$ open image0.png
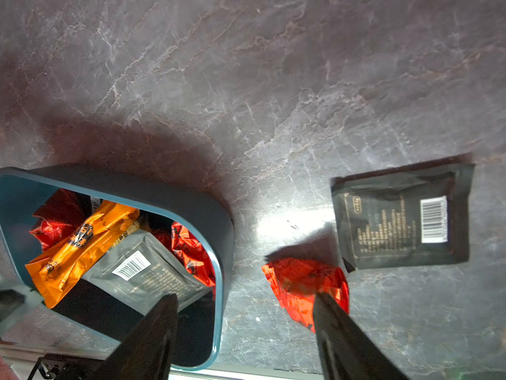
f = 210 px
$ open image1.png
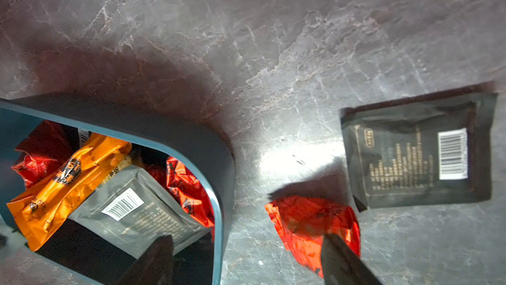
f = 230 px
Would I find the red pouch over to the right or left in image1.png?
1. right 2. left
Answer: 2. left
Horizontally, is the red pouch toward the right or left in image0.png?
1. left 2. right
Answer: 1. left
